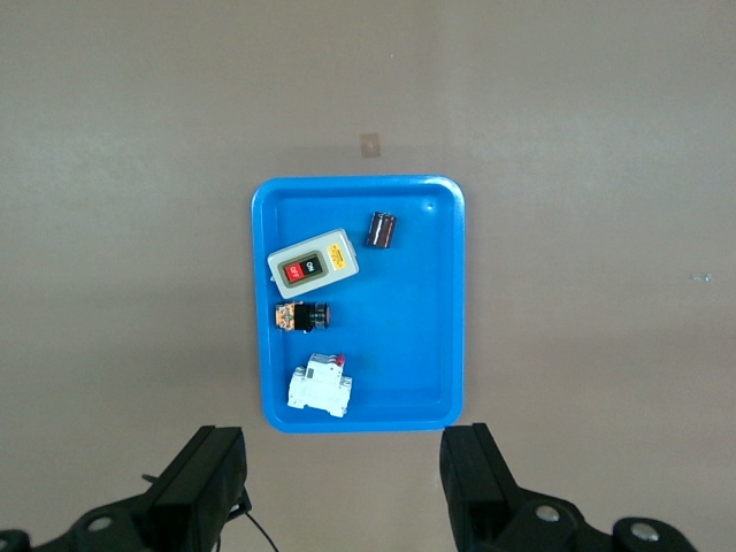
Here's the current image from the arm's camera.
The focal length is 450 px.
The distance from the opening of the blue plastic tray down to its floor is 3 cm.
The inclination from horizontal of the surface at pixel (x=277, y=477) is 0 degrees.
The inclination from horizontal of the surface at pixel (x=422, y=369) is 1 degree.
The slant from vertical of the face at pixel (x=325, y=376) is 84 degrees.
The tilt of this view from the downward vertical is 8 degrees.
